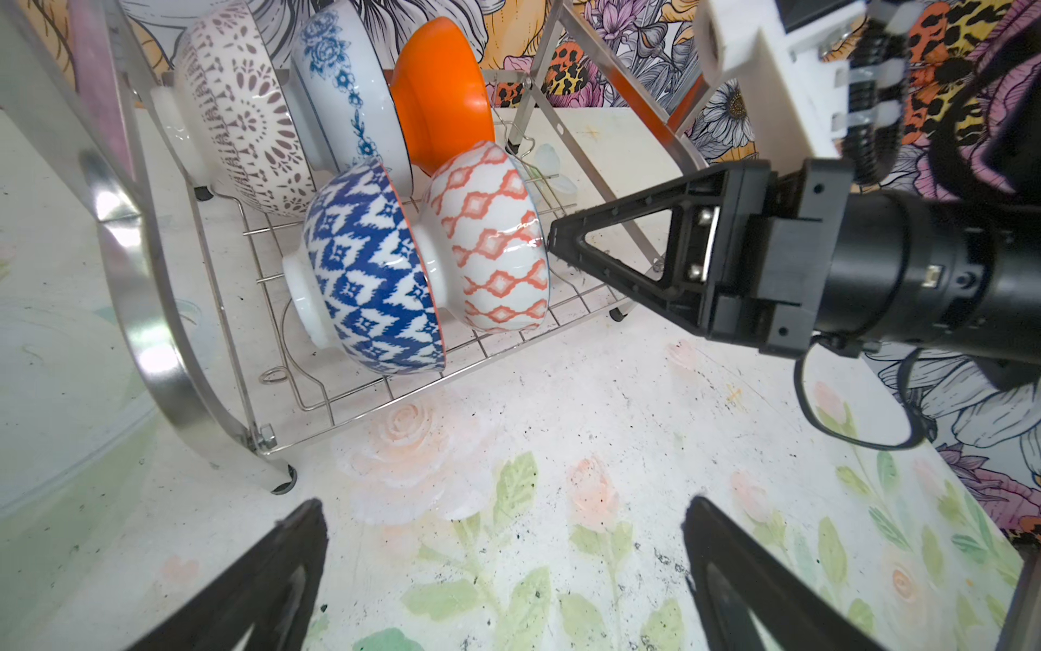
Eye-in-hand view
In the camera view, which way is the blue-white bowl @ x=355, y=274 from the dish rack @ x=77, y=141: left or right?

right

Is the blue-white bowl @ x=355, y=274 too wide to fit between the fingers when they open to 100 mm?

no

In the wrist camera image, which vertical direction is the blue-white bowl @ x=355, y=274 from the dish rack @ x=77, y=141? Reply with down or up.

down

